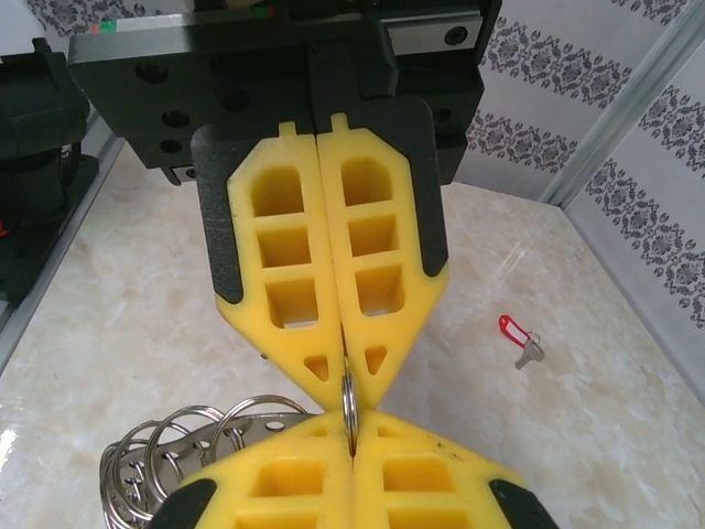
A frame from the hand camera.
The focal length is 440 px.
remaining fingertip advance to the red-tagged key located at (512,331) in inches? Leave out the unit.
Answer:
13.5
In which direction and by how much should the end effector translate sideways to align with the red-tagged key located at (512,331) in inches?
Answer:
right: 7.2
